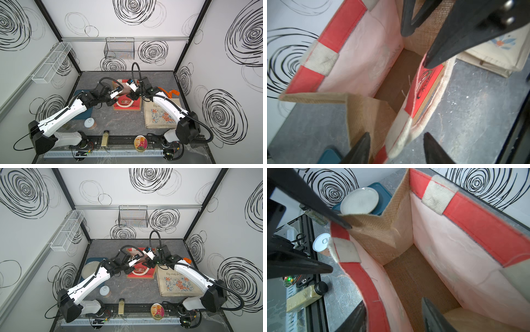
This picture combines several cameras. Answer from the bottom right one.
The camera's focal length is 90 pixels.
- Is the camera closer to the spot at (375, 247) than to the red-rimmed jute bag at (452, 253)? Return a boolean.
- false
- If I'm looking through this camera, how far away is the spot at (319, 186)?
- About 48.9 cm.
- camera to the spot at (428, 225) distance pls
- Its depth is about 17.6 cm.
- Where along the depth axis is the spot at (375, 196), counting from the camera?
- I'd say 46.7 cm.
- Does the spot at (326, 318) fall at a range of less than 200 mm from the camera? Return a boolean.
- false
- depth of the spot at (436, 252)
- 20.8 cm.
